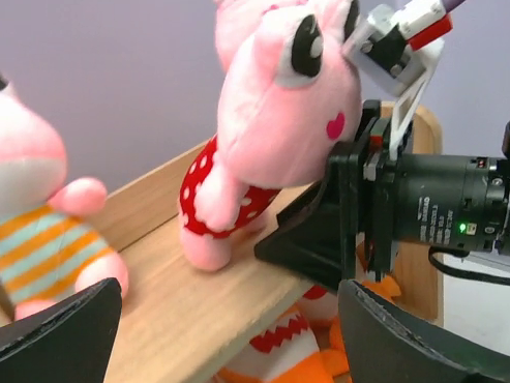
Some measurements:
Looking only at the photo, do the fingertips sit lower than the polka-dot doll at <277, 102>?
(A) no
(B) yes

B

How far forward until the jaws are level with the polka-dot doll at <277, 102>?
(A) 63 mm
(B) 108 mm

B

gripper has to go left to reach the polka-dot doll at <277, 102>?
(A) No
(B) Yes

A

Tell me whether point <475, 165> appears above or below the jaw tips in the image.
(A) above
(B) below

A

